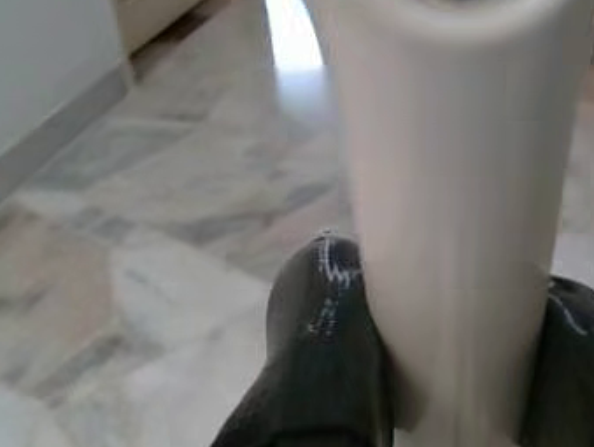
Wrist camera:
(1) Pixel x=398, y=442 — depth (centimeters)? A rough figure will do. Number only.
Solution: 9
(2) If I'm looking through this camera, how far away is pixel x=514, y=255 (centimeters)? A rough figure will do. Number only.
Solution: 7
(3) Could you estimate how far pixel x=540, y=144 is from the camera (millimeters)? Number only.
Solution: 62
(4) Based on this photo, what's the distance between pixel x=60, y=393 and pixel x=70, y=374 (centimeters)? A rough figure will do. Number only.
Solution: 4
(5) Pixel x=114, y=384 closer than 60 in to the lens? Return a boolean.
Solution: true
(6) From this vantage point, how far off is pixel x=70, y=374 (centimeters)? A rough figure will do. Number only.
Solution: 110
